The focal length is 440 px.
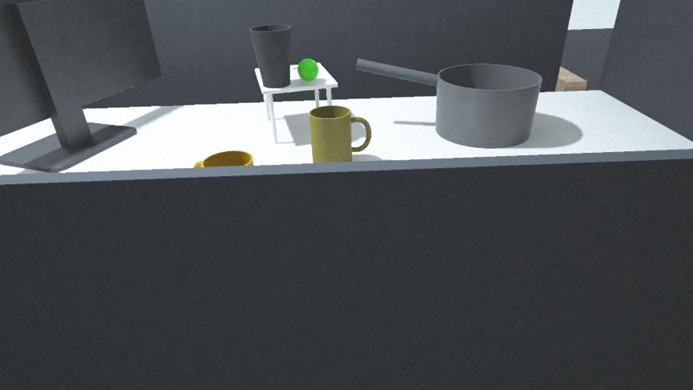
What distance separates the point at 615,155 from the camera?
39.8 cm

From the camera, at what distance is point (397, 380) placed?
1.733 feet

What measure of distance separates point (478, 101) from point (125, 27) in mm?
802

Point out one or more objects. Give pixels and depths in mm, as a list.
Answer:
- pot (474,107): 820 mm
- mug (334,133): 756 mm
- ball (308,70): 855 mm
- cup (272,54): 808 mm

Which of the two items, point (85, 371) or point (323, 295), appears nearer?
point (323, 295)

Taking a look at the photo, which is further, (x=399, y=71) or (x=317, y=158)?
(x=399, y=71)

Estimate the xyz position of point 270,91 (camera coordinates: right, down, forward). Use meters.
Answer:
(-0.144, -0.197, 0.841)

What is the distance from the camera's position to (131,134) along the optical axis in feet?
3.176

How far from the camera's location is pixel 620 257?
0.441 meters

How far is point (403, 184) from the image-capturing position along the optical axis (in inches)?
15.60

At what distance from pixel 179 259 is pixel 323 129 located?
38.4cm

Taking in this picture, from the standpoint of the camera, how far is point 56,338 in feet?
1.590

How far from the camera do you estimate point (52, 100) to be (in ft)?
2.782

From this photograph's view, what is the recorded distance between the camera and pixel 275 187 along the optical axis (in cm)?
39.6

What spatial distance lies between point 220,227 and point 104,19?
31.14 inches

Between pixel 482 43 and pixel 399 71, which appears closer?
pixel 399 71

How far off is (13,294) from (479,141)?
29.29 inches

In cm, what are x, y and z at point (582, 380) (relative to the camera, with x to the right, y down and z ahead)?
(28.7, 22.6, 53.4)
